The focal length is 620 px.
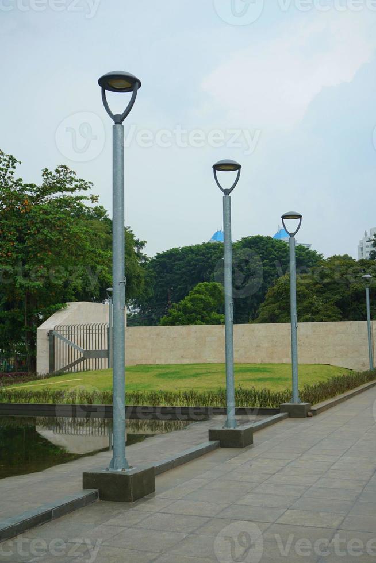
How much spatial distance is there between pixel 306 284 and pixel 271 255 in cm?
1676

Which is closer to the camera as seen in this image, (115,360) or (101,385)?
(115,360)

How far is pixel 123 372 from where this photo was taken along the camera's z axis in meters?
6.95

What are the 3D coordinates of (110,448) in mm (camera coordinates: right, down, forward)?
(-1376, 2961, 10867)

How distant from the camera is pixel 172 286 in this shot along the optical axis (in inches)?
2689

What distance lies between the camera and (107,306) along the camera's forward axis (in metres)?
33.9

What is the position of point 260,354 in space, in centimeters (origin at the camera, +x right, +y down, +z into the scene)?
(377, 380, 3186)

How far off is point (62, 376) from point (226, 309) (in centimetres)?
1731

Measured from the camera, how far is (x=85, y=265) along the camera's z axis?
30078mm

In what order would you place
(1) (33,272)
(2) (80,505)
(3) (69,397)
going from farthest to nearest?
(1) (33,272) > (3) (69,397) > (2) (80,505)

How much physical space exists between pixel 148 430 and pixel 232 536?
26.3ft

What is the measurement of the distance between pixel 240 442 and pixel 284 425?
294 centimetres

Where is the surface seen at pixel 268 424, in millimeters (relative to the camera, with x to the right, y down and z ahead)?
(1660, 2948, 12641)

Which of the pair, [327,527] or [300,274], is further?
[300,274]

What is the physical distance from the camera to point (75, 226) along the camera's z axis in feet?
93.2

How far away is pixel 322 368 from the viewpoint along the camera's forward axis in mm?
26578

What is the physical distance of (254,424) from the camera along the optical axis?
1197 centimetres

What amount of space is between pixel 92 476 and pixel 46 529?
117 centimetres

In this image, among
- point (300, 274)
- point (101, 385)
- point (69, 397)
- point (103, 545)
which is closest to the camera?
point (103, 545)

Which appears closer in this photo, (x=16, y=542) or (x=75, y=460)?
(x=16, y=542)

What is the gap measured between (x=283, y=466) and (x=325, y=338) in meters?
23.1

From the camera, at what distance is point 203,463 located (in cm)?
878

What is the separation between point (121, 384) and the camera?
690 centimetres
